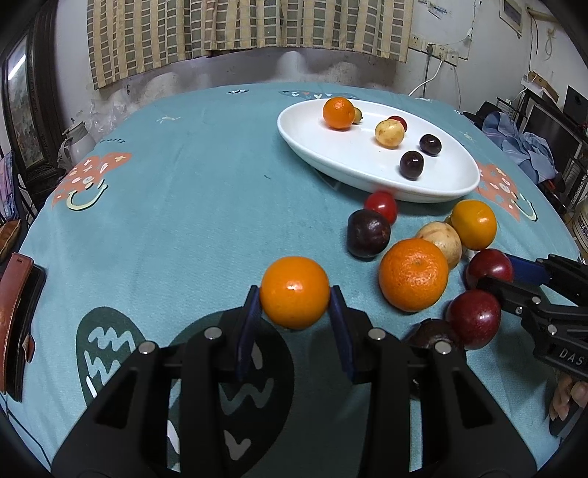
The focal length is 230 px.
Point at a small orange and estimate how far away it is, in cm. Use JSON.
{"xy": [294, 292], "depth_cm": 10.3}
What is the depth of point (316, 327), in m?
0.120
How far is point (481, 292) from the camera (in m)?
0.100
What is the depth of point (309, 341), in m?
0.114
